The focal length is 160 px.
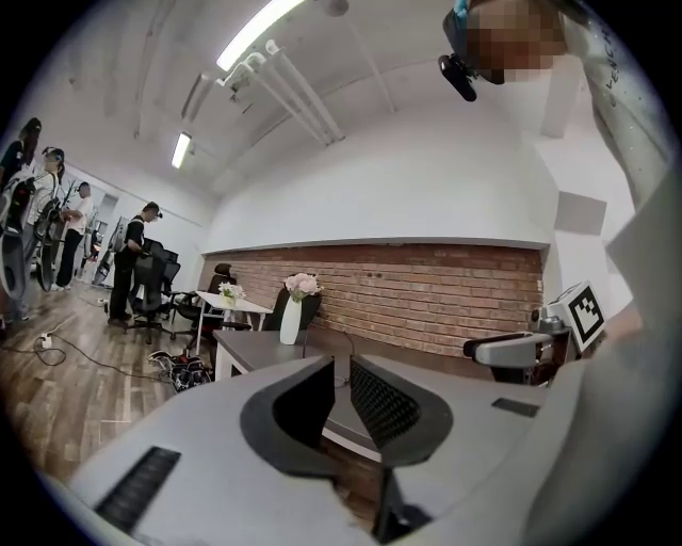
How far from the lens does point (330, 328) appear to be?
120.8 cm

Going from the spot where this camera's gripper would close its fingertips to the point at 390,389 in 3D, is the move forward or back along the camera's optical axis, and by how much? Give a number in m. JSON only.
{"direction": "back", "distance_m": 0.044}

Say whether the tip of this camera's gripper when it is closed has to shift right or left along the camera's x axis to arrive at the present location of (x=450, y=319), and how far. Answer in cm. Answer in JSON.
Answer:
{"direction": "right", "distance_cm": 62.9}

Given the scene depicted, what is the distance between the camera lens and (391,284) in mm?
1075

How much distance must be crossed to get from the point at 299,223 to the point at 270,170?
176.3 centimetres

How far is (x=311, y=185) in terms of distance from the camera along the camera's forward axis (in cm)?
161.2

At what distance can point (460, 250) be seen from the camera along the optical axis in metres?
0.898

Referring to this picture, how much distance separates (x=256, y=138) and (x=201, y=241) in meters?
2.945

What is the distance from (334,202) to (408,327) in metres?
1.169

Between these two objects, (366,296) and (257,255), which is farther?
(257,255)

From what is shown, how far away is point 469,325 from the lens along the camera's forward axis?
2.533ft

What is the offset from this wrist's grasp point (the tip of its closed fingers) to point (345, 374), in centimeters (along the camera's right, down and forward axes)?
(0.0, 26.4, 33.6)

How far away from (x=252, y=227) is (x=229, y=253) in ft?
3.337

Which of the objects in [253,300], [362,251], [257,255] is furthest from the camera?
[257,255]

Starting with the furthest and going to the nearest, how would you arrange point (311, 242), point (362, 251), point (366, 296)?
point (311, 242) → point (362, 251) → point (366, 296)

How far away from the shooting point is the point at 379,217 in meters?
1.093

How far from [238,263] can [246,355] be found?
2.369m

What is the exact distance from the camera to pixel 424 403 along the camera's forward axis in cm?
4.9

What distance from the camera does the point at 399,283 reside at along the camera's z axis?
3.454 ft

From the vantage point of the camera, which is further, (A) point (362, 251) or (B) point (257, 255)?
(B) point (257, 255)

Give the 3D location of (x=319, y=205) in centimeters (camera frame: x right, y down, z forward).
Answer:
(-22.9, -62.9, 145.1)

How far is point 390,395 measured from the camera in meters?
0.066

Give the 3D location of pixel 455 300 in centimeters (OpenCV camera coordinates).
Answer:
(67.7, 17.3, 85.1)

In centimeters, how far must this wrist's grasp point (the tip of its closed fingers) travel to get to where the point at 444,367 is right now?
76.3

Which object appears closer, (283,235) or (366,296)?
(366,296)

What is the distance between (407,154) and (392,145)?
21.9 centimetres

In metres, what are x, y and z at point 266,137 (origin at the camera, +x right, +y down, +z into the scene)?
(-1.217, -2.149, 1.980)
